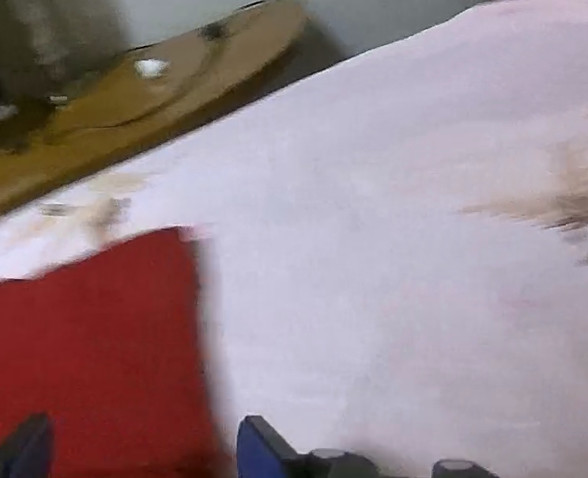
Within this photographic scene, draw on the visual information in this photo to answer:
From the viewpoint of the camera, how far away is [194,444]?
0.711ft

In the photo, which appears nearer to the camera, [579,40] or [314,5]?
[579,40]

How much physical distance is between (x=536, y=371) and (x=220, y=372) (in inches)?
5.32

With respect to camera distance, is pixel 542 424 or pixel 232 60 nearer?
pixel 542 424

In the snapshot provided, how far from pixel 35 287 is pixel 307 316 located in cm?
17.0

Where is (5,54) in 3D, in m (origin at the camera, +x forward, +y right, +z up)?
(0.877, -0.462, 0.321)

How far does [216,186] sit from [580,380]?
26.1 centimetres

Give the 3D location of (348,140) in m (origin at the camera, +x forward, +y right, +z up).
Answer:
(0.395, 0.038, 0.065)

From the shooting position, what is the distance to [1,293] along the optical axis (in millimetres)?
337

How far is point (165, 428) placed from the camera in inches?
8.89

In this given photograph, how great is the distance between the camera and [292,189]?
365mm

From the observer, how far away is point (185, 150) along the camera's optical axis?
1.465ft

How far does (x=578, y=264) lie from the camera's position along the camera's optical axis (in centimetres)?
25.4

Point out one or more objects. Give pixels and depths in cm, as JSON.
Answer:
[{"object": "pale pink floral sheet", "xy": [477, 243], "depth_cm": 28.3}]

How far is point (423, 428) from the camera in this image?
0.208m

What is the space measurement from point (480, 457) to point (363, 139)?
0.243 meters

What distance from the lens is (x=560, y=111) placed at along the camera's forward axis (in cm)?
35.6

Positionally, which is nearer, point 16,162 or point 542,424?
point 542,424
